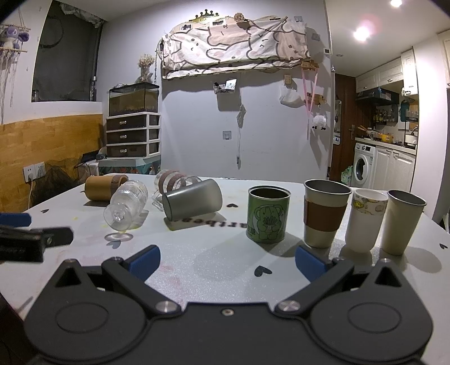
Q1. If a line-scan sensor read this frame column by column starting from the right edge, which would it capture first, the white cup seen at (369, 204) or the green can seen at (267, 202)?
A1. The white cup.

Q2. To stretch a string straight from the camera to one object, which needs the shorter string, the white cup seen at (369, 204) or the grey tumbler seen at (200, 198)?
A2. The white cup.

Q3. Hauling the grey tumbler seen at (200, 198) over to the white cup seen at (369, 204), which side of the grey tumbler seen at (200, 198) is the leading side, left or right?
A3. Right.

